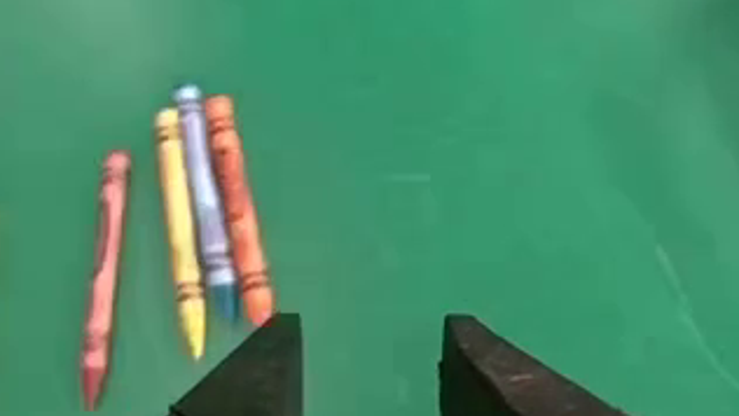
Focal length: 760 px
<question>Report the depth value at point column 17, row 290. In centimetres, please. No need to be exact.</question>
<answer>approx. 26 cm</answer>
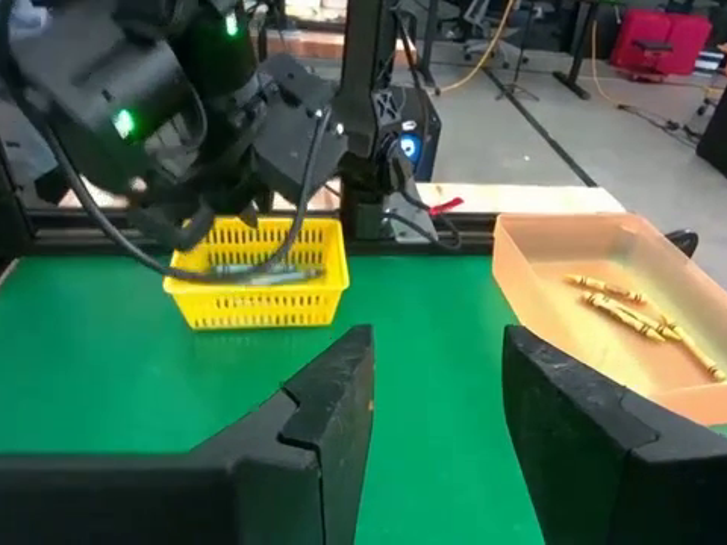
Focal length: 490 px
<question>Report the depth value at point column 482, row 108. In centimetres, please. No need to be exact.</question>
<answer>approx. 359 cm</answer>
